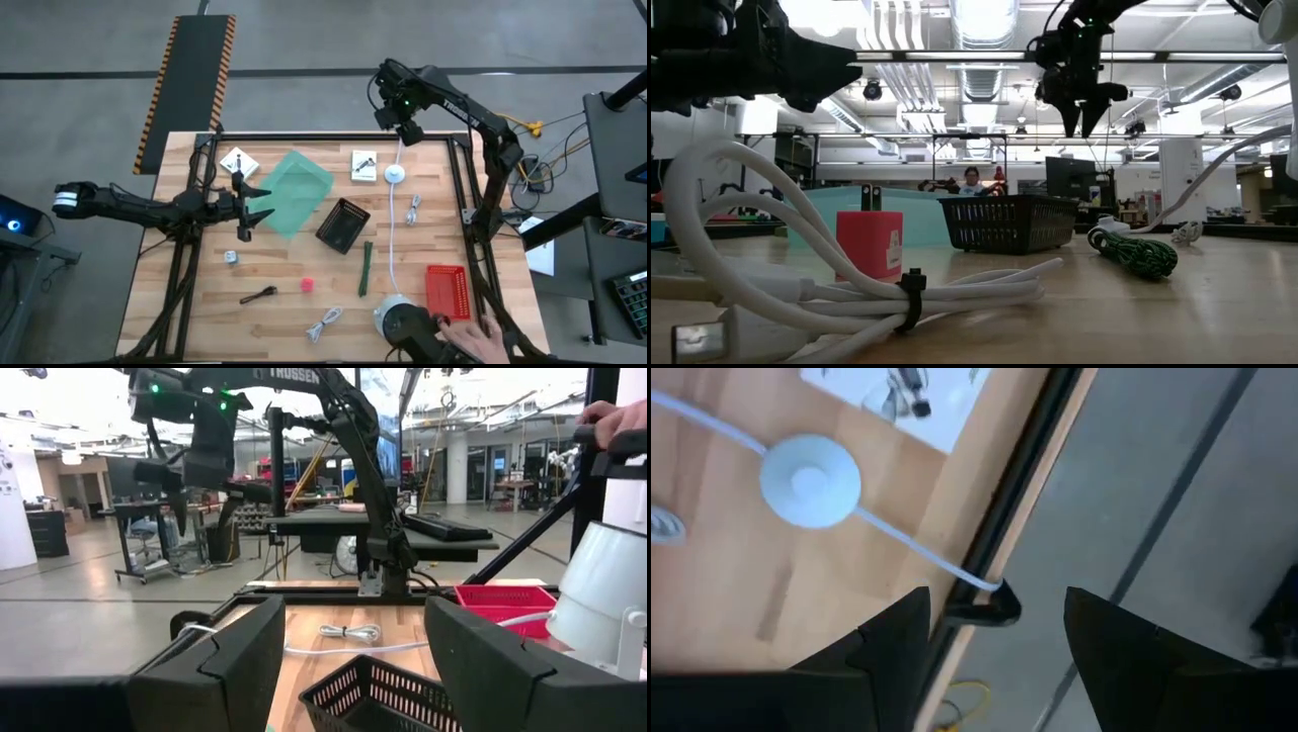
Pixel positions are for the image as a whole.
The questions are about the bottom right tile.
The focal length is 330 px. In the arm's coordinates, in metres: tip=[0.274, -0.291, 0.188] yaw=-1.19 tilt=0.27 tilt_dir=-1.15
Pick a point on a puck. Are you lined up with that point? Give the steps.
Puck: at (809, 480)
Going straight down, the gripper lands at: (923, 496)
Offset right in the image ≈ -0.084 m
Offset up in the image ≈ 0.021 m
Image right, in the arm's axes = (cos(yaw), sin(yaw)) = (cos(-1.19), sin(-1.19)) = (0.372, -0.928)
Image up, in the arm's axes = (-sin(yaw), cos(yaw)) = (0.928, 0.372)
Move = offset right × image right + offset up × image up = -0.084 × (0.372, -0.928) + 0.021 × (0.928, 0.372) = (-0.012, 0.086) m
New position = tip + move = (0.274, -0.291) + (-0.012, 0.086) = (0.262, -0.205) m
Length of the move = √((-0.012)² + 0.086²) = 0.087 m
Lined up (within 0.02 m)? 0.087 ≥ 0.02, so no
